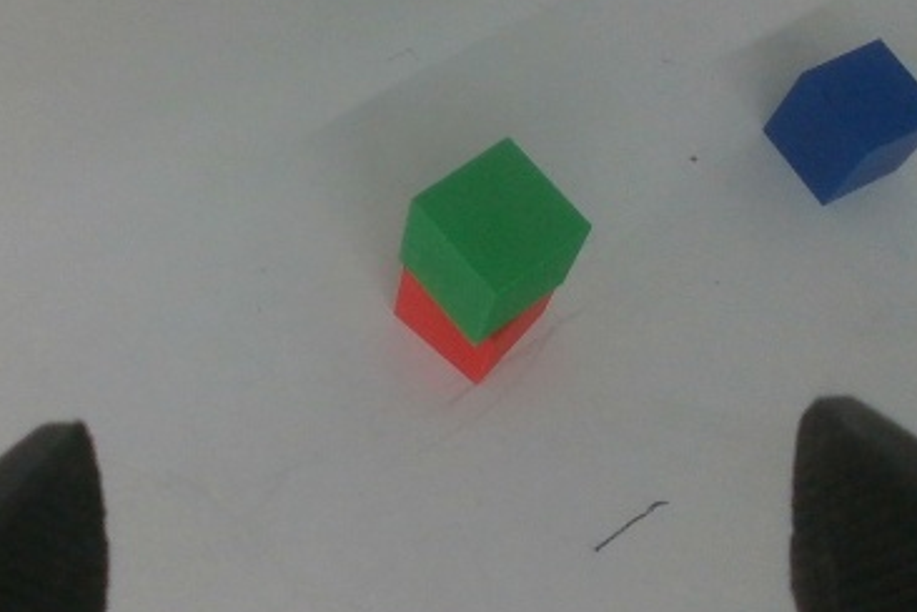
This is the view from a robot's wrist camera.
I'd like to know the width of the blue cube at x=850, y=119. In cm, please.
About 7.2 centimetres.
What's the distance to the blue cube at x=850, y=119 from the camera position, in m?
The depth is 0.527 metres.
